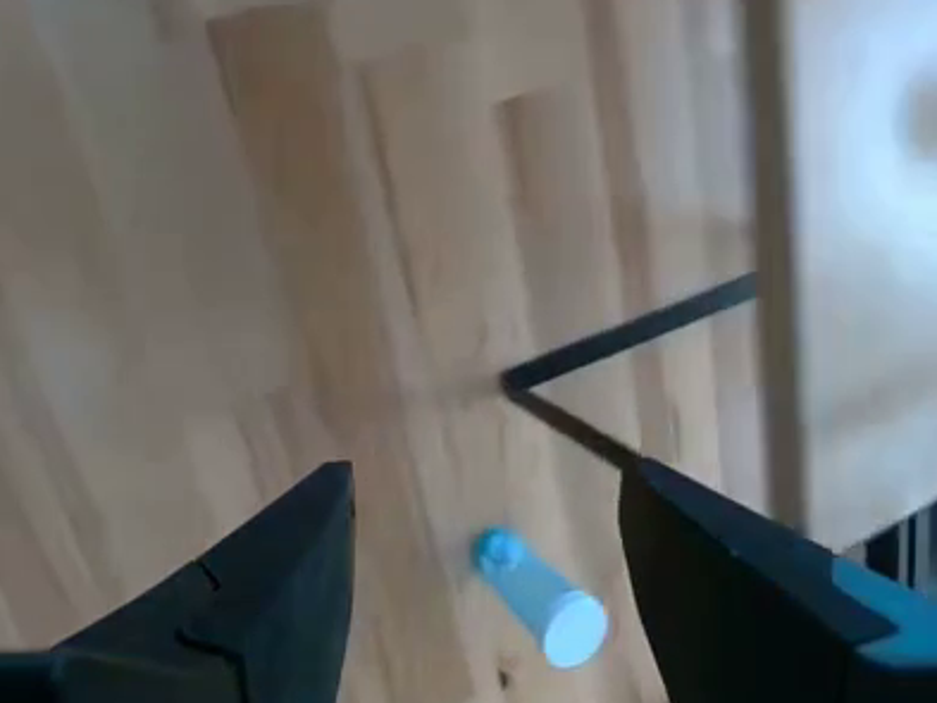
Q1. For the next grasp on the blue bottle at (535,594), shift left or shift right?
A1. right

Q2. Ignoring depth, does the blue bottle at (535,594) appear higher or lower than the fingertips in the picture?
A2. lower

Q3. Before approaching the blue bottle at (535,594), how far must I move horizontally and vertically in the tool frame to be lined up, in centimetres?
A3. right 2.8 / down 12.4

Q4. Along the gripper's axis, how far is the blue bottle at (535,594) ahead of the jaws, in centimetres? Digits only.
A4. 13.6

